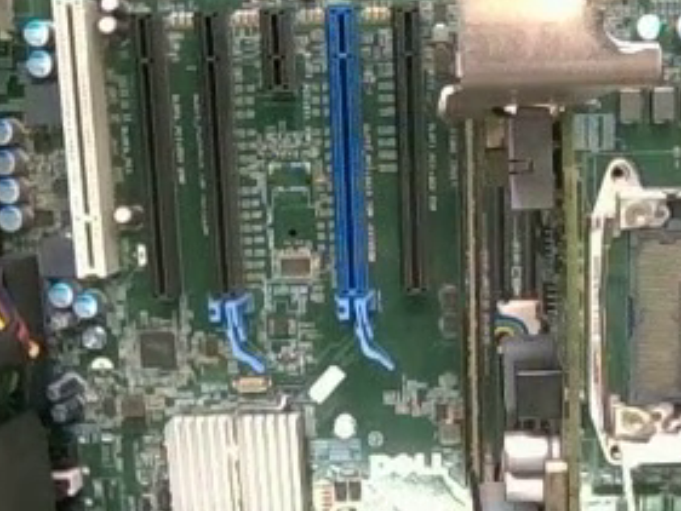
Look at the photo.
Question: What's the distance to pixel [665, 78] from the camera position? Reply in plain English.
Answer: Pixel [665, 78] lies at roughly 297 mm from the camera.

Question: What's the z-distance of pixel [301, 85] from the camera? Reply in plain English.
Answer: Pixel [301, 85] is at a depth of 311 mm.

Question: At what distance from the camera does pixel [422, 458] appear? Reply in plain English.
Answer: Pixel [422, 458] appears at a camera distance of 321 mm.

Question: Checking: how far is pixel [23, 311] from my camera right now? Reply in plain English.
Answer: Pixel [23, 311] sits 309 mm from the camera.

